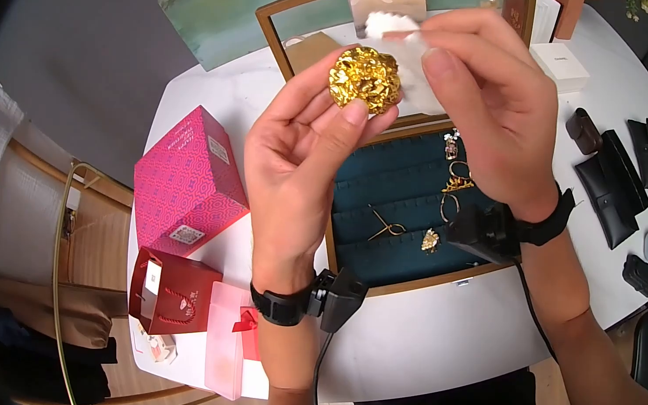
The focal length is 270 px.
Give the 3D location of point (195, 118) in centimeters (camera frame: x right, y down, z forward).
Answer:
(-25.6, -15.8, 46.8)

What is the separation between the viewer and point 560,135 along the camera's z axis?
0.351 metres

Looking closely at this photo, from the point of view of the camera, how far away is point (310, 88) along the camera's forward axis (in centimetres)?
15.8

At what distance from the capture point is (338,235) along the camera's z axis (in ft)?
1.309

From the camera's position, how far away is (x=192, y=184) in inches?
16.02

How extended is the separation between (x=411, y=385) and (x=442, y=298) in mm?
143

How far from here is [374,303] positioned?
0.374 m

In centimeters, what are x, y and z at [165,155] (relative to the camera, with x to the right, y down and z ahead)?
(-32.1, -9.0, 46.6)

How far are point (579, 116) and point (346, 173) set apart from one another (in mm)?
443

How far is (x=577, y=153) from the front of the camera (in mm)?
323

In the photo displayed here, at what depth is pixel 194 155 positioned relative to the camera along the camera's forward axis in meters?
0.429

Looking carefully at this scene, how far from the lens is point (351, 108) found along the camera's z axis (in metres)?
0.147

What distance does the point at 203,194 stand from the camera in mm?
392

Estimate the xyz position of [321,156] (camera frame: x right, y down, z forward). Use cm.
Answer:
(-0.1, -2.5, 14.6)
